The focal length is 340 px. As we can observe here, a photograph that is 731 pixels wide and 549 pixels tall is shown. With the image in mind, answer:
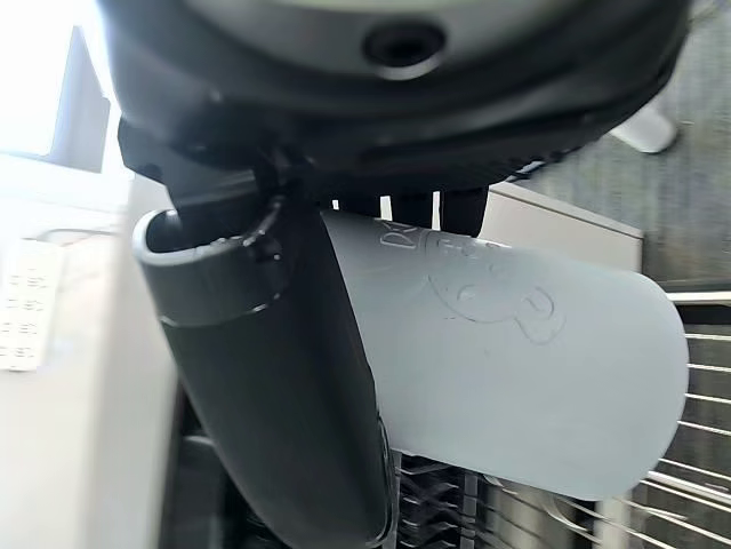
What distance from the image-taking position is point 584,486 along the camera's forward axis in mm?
96

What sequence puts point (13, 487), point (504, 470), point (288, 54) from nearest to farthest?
point (288, 54)
point (504, 470)
point (13, 487)

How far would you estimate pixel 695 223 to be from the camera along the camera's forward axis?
0.558m

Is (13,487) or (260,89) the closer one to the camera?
(260,89)

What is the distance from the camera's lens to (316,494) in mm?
68

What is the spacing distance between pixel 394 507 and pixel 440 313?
50 mm

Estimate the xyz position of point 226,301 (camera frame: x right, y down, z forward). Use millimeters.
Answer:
(-20, 2, 51)

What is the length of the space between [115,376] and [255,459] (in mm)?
166

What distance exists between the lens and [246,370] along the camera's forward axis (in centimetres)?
5.5

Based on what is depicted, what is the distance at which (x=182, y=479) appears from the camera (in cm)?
21.3

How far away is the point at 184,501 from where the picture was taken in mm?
214

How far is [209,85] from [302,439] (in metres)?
0.057

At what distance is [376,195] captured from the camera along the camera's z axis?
84 mm

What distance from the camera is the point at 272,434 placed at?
61 mm

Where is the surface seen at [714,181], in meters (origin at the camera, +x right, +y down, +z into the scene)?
(0.556, -0.170, 0.543)

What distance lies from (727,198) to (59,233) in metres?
0.803

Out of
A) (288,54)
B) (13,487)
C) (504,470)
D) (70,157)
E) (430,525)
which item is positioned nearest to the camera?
(288,54)

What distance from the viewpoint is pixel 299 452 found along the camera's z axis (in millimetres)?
64

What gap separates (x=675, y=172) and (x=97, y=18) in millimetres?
802

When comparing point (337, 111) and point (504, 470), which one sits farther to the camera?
point (504, 470)

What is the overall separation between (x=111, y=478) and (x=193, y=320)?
200 millimetres

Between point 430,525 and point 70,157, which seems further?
point 430,525

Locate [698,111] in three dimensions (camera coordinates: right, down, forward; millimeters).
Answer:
(556, -296, 567)
